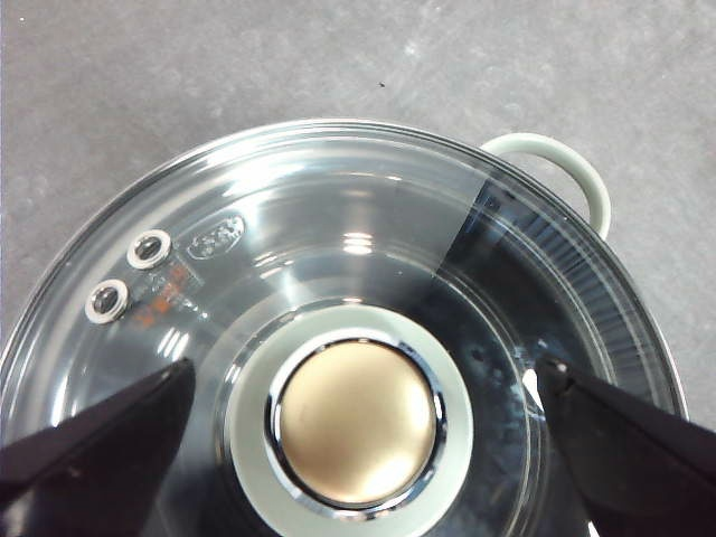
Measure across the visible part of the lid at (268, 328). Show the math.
True span: about 23.7 cm
Endpoints: (17, 328), (655, 328)
Span in the image = 655 - 17 = 638 px
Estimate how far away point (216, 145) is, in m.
0.208
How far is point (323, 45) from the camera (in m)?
0.398
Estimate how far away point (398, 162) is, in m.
0.219
